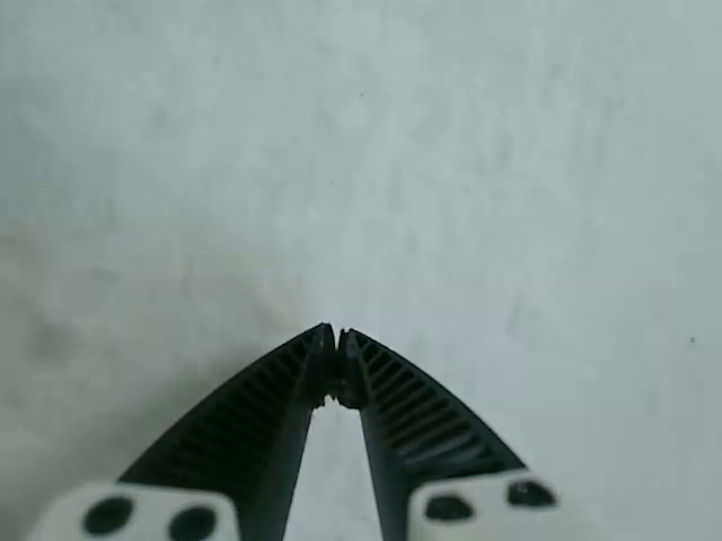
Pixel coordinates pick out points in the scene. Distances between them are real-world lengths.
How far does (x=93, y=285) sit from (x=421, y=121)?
10.6cm

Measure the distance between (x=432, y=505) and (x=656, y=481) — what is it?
0.516ft

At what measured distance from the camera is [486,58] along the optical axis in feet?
0.571

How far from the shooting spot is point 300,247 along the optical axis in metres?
0.148

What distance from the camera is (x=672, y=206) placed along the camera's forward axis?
20.4cm

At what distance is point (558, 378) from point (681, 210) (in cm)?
9.0

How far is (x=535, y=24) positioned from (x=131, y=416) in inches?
7.14

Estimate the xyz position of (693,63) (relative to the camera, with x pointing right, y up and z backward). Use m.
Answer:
(0.133, 0.086, -0.211)

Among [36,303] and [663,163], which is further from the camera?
[663,163]

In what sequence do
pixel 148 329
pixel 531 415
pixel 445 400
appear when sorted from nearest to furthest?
pixel 445 400
pixel 148 329
pixel 531 415

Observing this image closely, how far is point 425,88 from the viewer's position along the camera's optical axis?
0.540ft

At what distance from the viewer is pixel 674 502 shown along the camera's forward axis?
0.635 feet

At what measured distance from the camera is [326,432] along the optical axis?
14.8 cm

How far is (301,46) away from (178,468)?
119 millimetres

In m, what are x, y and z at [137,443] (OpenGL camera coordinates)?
(-0.059, -0.044, -0.129)

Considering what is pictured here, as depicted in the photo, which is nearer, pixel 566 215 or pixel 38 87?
pixel 38 87

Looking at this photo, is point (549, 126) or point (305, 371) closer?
point (305, 371)

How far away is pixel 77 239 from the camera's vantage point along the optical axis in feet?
0.417

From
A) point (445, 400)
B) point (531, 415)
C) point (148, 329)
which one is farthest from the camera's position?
point (531, 415)

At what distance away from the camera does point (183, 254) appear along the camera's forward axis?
0.136 m

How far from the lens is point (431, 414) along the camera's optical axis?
9.7 centimetres

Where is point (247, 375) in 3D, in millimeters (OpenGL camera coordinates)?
(-27, -23, -109)

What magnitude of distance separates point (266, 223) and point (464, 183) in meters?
0.067
